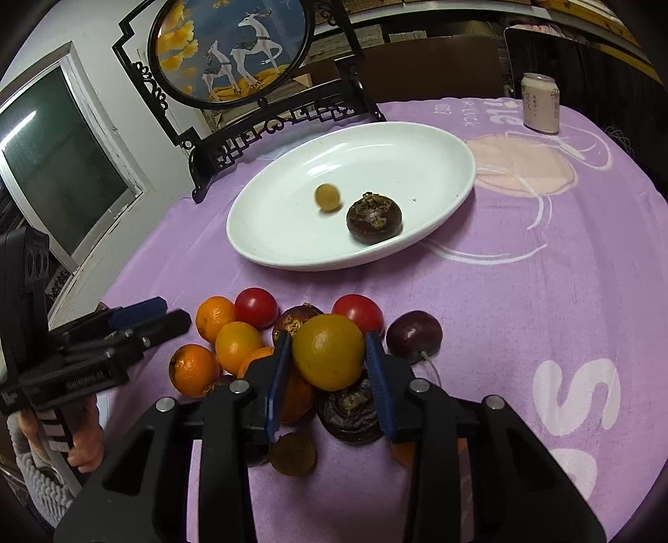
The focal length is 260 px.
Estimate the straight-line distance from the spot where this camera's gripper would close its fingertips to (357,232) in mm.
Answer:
91

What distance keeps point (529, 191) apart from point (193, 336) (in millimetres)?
343

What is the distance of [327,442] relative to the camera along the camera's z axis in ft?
0.40

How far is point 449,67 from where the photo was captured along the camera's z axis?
2.228 ft

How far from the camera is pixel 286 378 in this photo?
0.10 metres

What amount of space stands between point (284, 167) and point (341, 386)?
29.2cm

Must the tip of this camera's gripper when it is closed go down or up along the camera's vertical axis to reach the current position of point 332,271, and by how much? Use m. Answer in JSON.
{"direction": "up", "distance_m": 0.037}

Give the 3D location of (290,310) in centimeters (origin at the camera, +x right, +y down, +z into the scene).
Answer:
(-2.6, 2.5, 16.6)

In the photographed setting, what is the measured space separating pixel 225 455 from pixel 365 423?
0.246 feet

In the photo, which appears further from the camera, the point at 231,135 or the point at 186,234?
the point at 231,135

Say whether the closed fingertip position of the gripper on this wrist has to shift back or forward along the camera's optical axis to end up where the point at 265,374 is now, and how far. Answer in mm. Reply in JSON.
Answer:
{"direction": "back", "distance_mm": 40}

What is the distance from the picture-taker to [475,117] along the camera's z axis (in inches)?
12.49

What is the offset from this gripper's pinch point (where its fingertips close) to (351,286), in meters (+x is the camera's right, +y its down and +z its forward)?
(0.014, -0.026, 0.056)

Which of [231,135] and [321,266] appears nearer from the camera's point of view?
[321,266]

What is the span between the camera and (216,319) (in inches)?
6.94

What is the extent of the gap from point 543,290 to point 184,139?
1.953ft

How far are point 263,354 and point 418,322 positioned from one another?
3.31 inches

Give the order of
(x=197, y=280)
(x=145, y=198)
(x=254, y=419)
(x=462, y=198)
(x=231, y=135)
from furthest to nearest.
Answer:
(x=145, y=198) > (x=231, y=135) > (x=197, y=280) > (x=462, y=198) > (x=254, y=419)

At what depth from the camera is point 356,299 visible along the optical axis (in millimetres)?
148

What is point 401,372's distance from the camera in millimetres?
87

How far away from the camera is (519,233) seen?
160mm

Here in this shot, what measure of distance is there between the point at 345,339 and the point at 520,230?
0.17 m

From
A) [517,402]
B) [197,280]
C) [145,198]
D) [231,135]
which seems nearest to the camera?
[517,402]

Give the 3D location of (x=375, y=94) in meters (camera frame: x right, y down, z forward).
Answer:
(0.192, -0.770, 0.908)

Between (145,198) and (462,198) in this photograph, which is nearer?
(462,198)

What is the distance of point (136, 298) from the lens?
30.2 centimetres

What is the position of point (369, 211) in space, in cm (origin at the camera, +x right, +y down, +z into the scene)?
(2.8, -4.5, 18.3)
